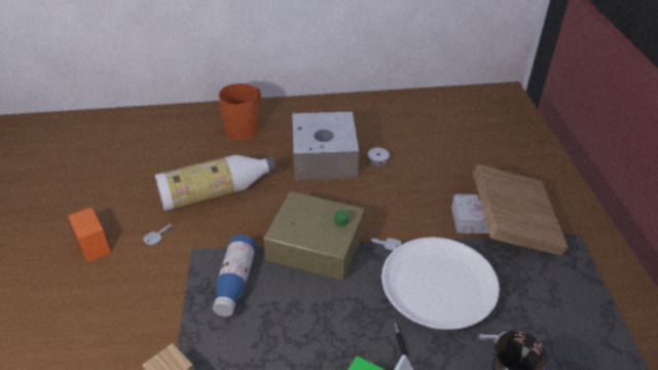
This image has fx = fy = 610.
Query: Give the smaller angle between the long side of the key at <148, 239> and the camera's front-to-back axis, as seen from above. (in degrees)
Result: 37
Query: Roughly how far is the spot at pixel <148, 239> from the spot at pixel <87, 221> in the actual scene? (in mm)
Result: 102
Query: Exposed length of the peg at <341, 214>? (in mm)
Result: 16
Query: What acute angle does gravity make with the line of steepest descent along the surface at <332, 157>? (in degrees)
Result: 0
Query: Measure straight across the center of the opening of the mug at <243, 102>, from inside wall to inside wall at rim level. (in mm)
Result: 75
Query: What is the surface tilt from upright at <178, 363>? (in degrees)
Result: 90
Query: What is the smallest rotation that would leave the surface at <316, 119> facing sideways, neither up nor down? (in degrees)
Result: 90
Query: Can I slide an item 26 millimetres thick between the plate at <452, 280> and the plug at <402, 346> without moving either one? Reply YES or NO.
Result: NO
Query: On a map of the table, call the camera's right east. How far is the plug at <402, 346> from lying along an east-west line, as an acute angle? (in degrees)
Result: 80
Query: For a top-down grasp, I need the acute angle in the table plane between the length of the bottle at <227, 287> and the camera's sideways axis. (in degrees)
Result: 83
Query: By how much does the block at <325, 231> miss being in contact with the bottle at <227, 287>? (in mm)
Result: 17
